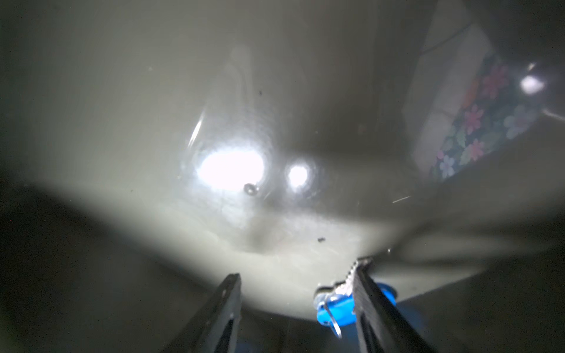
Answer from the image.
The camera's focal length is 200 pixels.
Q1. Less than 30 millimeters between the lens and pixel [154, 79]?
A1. nope

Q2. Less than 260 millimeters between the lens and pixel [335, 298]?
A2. yep

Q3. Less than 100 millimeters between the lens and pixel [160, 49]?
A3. yep

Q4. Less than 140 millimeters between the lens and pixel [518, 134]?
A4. yep

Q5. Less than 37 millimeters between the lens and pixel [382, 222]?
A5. nope

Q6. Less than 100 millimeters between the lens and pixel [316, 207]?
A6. yep

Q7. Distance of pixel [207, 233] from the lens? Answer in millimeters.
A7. 103 millimeters

